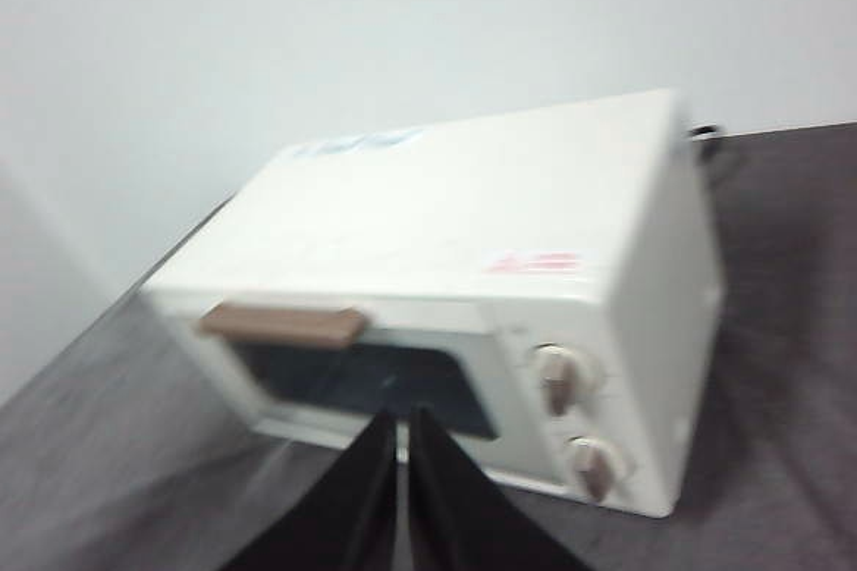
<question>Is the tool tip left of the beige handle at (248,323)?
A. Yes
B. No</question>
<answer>B</answer>
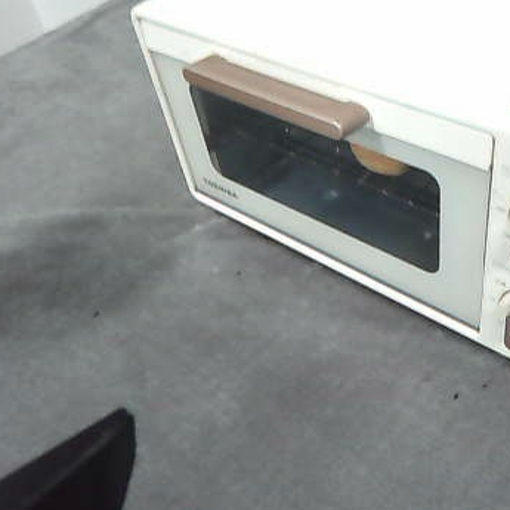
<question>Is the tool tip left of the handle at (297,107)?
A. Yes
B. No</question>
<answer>B</answer>
